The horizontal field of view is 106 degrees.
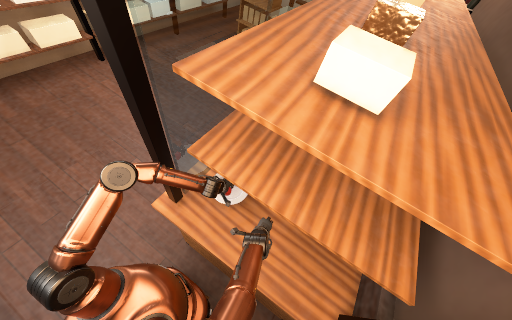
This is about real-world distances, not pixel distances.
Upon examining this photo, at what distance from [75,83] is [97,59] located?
24.35 inches

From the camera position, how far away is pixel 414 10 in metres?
0.748

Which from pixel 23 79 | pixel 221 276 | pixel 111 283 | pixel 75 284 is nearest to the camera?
pixel 75 284

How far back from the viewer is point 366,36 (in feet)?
1.586

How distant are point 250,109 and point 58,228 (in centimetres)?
217.0

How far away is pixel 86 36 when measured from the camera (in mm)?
2602

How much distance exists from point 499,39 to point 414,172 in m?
1.609

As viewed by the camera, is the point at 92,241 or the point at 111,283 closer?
the point at 92,241

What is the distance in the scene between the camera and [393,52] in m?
0.455

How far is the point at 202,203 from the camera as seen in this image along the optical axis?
1023mm

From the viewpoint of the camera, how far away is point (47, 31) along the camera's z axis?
2.271 meters

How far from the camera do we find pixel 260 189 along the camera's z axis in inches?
26.85

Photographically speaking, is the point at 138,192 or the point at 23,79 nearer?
the point at 138,192

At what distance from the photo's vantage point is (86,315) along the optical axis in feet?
1.920

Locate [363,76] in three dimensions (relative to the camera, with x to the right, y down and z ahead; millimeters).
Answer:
(242, -188, 435)

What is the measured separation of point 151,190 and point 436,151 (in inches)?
84.25

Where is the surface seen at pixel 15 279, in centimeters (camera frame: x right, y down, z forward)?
(-175.4, 87.2, 141.0)

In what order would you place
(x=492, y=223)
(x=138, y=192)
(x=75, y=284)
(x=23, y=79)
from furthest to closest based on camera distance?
(x=23, y=79), (x=138, y=192), (x=75, y=284), (x=492, y=223)

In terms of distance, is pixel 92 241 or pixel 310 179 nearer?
pixel 92 241

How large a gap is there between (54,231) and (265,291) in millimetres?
1890

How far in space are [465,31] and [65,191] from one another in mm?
3298

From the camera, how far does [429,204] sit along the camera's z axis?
0.356m

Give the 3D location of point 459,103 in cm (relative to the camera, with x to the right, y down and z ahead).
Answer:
(64.3, -17.9, 61.1)
